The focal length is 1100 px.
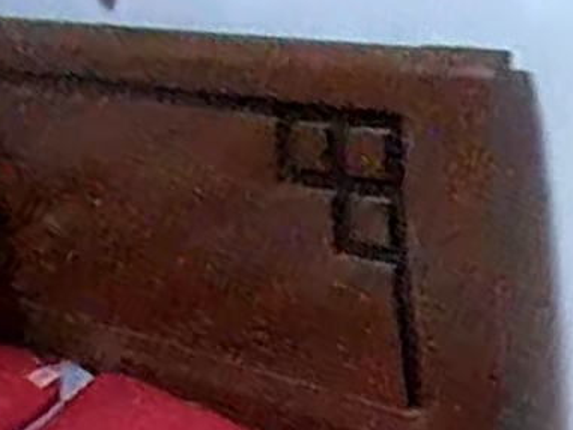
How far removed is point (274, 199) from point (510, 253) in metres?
0.33

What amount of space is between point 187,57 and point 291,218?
28.3 cm

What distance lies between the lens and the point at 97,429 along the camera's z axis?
61.79 inches

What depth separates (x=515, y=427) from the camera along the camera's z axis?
4.874ft

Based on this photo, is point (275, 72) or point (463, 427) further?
point (463, 427)

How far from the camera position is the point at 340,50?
4.112 ft

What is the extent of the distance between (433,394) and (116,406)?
44.3cm

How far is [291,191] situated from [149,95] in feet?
0.78

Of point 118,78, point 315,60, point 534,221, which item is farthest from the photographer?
point 534,221

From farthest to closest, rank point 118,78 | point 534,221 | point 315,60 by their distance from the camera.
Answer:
point 534,221 > point 315,60 > point 118,78

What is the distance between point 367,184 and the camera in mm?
1353

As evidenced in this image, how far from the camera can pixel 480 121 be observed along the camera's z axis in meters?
1.35

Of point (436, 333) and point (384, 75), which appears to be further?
point (436, 333)

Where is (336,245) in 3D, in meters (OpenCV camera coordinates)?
(0.062, 0.039, 1.381)

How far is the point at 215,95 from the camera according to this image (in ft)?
3.94

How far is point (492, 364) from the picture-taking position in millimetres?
1479

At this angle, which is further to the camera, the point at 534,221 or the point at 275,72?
the point at 534,221

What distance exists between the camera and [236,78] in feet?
3.91

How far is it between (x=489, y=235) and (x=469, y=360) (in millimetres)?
177

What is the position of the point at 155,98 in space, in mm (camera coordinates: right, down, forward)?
(-138, -124, 1192)

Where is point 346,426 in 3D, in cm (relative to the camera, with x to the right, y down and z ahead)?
(8.2, 28.7, 149.7)

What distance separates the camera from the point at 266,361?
1456mm

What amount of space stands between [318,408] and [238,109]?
46.4 centimetres
